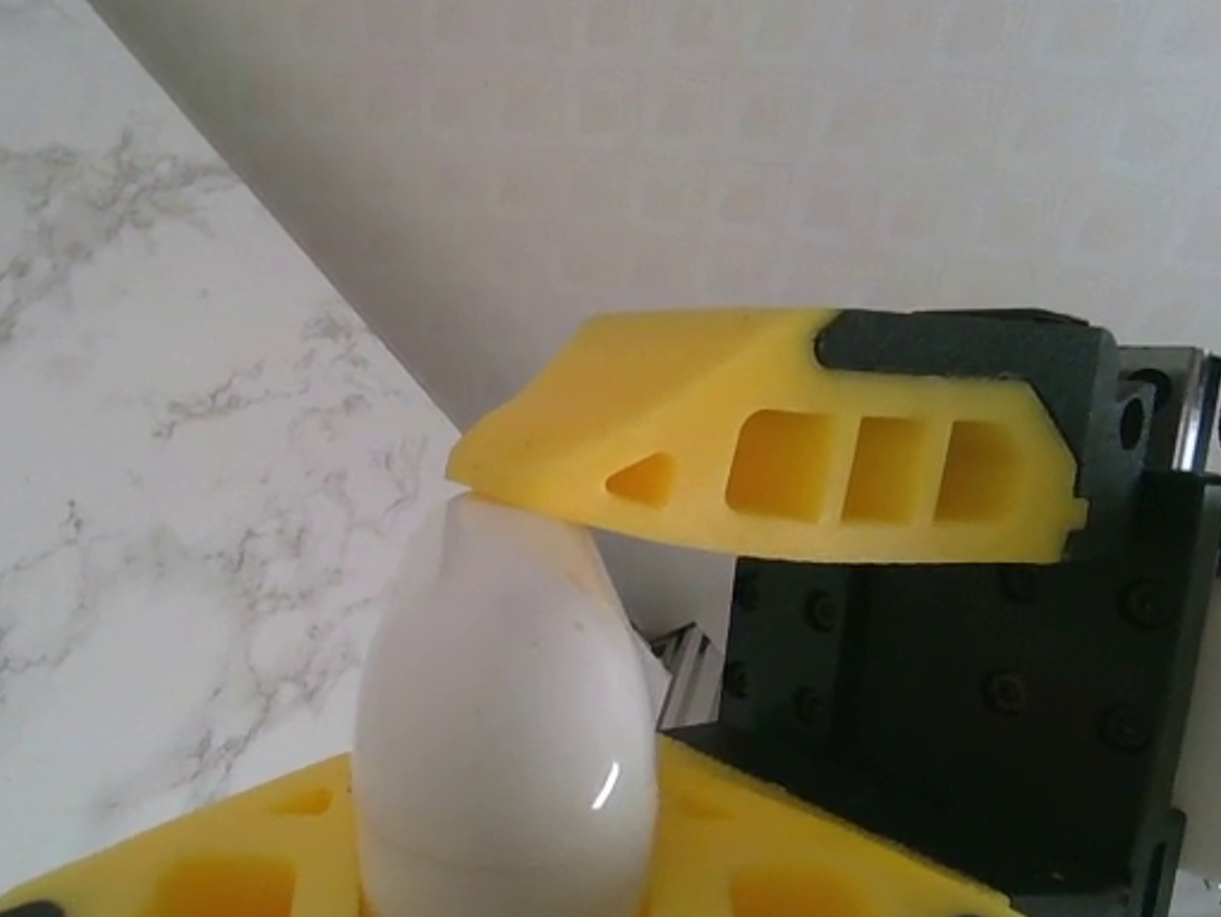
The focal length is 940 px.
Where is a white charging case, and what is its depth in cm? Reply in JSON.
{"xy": [503, 738], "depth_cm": 5.4}
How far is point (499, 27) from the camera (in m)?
0.573
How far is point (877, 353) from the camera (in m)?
0.091
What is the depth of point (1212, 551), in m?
0.111
